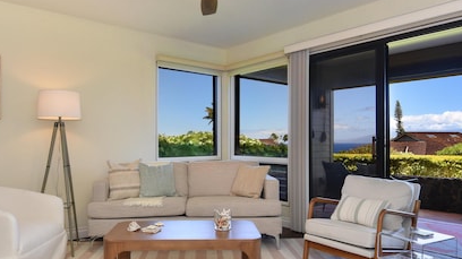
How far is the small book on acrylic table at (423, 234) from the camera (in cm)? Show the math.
Edges: (412, 232), (434, 235)
Actual size: about 17.2 cm
Apparent size = sqrt((434 - 412)^2 + (235 - 232)^2) = 22 px
Focal length: about 330 px
Distance = focal length * actual size / apparent size = 330 * 17.2 / 22 = 258.0 cm
